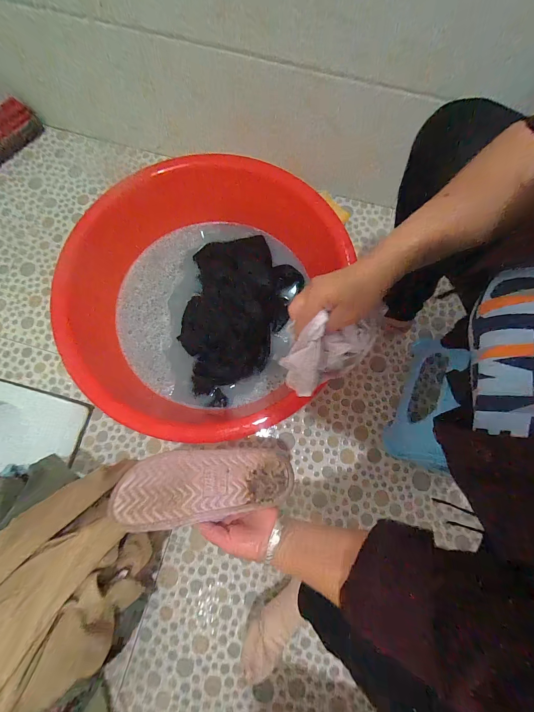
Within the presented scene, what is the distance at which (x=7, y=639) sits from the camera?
32.8cm

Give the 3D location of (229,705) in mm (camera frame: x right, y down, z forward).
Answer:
(-67, 634, 520)

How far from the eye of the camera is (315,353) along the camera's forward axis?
12.62 inches

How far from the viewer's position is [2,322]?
2.242 ft

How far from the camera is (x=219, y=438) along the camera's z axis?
0.475 m

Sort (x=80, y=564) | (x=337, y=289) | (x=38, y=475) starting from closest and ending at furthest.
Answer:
(x=337, y=289) < (x=80, y=564) < (x=38, y=475)

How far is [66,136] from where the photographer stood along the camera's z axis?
0.779m

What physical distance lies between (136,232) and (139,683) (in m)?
0.894

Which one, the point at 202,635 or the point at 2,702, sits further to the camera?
the point at 202,635

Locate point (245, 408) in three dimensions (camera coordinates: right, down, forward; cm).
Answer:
(-4.3, 10.6, 58.2)

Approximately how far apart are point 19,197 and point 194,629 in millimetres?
1075

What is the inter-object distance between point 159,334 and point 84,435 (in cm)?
28.3

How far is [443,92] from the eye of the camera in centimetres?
52.9

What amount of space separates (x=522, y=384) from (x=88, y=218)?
2.370 feet

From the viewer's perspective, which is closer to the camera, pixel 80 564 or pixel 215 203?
pixel 80 564

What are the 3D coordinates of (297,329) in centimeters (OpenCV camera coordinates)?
(3.7, -3.2, 34.7)

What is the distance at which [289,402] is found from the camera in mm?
488

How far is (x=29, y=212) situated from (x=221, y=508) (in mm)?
873

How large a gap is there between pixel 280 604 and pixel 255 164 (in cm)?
84.4

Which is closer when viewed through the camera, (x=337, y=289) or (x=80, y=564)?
(x=337, y=289)

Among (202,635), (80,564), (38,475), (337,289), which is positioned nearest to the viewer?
(337,289)

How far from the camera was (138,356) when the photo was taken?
24.53 inches

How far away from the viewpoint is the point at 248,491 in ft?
1.250
